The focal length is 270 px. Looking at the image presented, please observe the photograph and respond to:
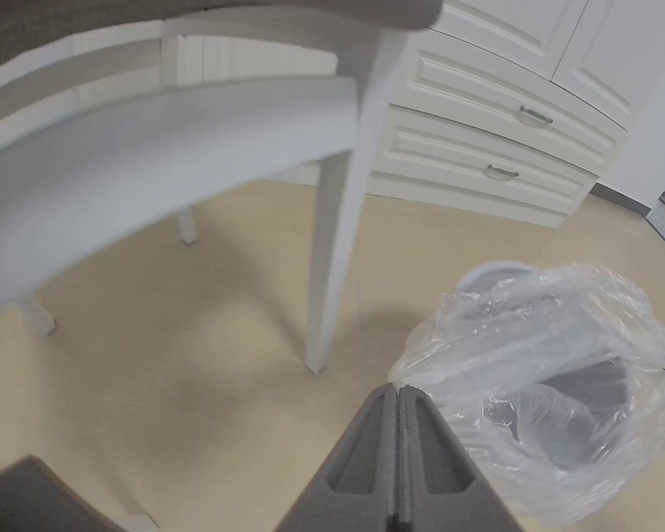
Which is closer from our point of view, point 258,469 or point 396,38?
point 396,38

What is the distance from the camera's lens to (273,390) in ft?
1.212

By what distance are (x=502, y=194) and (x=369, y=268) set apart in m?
0.505

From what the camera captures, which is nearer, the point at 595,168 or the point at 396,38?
the point at 396,38

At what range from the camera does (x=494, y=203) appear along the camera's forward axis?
71.9 cm

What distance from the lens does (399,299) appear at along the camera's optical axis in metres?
0.502

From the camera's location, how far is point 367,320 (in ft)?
1.523

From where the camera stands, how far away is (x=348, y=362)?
40.9 cm

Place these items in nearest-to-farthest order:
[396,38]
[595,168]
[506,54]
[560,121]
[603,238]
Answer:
[396,38], [506,54], [560,121], [595,168], [603,238]

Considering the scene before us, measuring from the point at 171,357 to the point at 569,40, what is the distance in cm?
101.3

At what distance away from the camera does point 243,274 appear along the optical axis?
0.500 meters

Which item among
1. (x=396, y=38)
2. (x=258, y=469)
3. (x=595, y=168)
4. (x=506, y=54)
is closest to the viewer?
(x=396, y=38)

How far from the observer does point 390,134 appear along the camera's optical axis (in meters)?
0.591

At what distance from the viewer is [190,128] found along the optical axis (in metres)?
0.074

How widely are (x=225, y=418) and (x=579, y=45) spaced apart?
3.327ft

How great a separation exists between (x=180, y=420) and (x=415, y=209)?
70.0 centimetres

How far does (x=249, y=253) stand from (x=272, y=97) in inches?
18.57

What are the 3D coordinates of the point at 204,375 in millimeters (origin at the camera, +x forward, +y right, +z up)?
(372, -191, -157)

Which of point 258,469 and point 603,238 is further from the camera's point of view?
point 603,238

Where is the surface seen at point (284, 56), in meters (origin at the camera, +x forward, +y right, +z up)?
(0.469, -0.120, 0.426)

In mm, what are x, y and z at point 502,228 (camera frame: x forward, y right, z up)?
(717, 523, 116)

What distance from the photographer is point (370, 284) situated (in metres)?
0.519

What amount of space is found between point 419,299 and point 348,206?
15.08 inches
